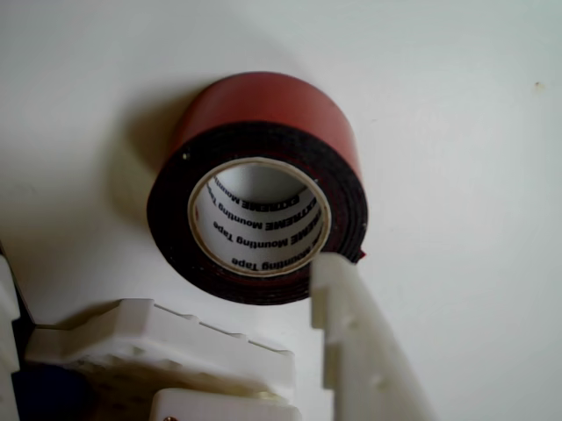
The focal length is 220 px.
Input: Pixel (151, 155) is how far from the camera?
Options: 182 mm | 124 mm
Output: 124 mm
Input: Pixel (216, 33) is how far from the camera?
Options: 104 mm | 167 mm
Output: 104 mm
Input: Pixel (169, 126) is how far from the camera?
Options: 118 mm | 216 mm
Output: 118 mm
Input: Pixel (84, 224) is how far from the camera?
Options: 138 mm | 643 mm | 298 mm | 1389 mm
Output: 138 mm
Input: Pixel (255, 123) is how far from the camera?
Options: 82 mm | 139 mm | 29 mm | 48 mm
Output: 82 mm
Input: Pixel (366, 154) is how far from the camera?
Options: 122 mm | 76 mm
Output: 122 mm
